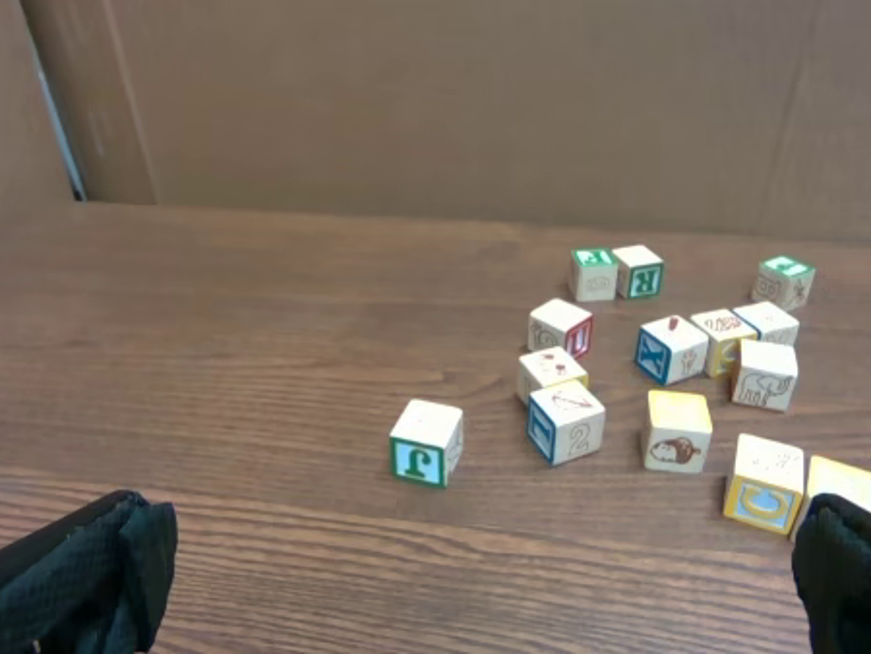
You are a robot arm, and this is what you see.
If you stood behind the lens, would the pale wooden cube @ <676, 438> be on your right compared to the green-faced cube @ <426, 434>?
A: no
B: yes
B
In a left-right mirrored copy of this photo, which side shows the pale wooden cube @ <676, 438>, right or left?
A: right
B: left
B
